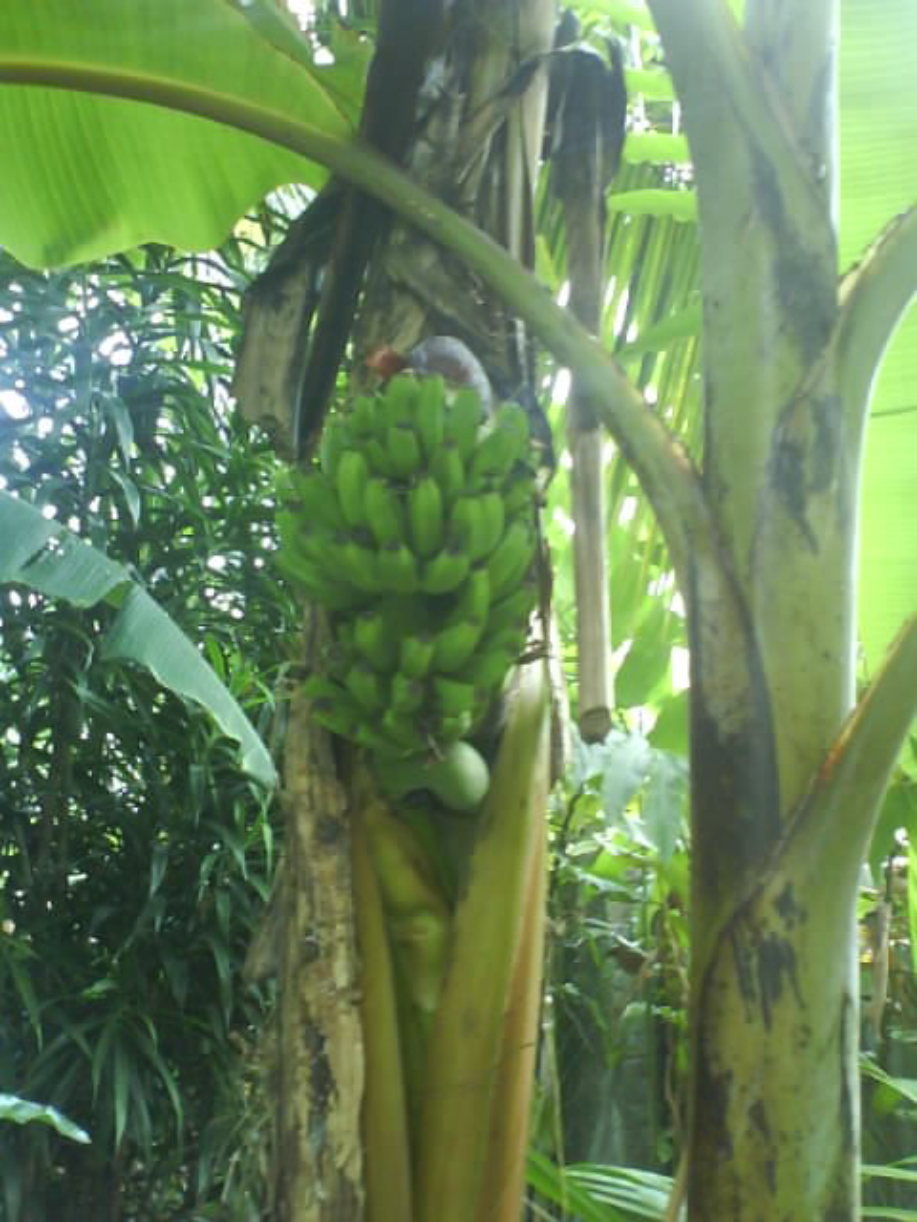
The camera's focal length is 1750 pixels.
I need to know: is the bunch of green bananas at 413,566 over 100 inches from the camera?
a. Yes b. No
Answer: b
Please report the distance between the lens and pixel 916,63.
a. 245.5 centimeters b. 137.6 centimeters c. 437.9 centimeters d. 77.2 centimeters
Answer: a
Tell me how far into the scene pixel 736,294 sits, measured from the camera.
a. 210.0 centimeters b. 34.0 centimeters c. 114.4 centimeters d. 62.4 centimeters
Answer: a
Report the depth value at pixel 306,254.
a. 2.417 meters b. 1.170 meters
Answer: a
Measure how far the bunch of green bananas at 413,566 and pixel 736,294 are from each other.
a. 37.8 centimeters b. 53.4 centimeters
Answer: b
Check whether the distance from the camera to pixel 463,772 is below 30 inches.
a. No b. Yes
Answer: a
